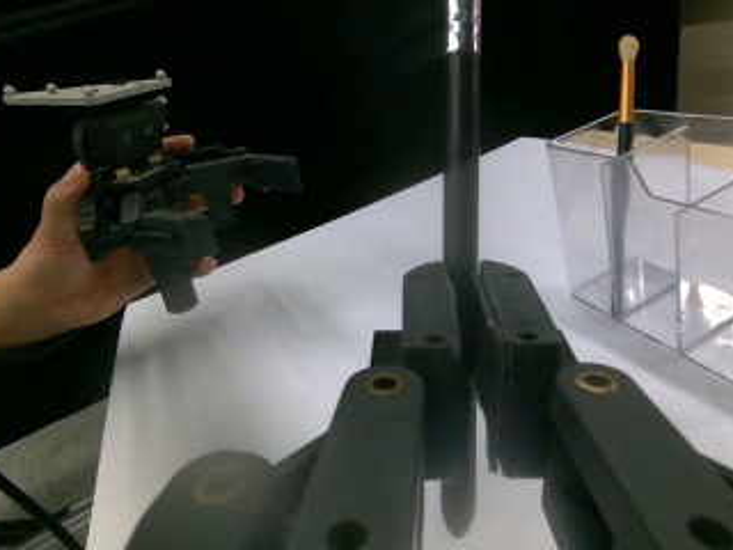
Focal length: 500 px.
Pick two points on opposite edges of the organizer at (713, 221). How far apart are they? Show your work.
Actual size ≈ 12.1 cm
Edges: (699, 366), (717, 116)
Size in pixels = √((717 - 699)² + (366 - 116)²) = 251 px
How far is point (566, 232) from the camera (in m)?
0.287
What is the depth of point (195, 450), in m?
0.288
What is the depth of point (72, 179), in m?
0.301
